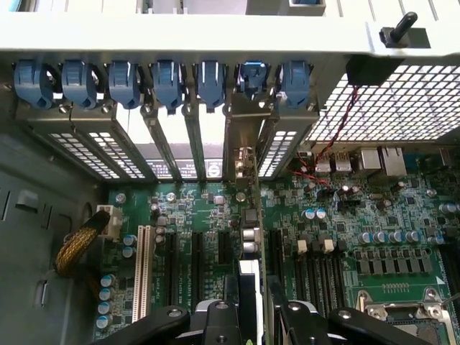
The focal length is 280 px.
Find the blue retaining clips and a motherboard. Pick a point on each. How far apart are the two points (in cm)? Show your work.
Blue retaining clips: at (211, 79), depth ≈ 12.9 cm
Motherboard: at (180, 208), depth ≈ 23.6 cm
Offset across the image ≈ 7.9 cm
Depth offset = 23.6 - 12.9 = 10.7 cm
Total distance = √(offset across the image² + depth offset²) = √(7.9² + 10.7²) = 13.3 cm
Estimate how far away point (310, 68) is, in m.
0.133
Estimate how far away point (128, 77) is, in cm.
12.8
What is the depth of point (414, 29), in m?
0.111
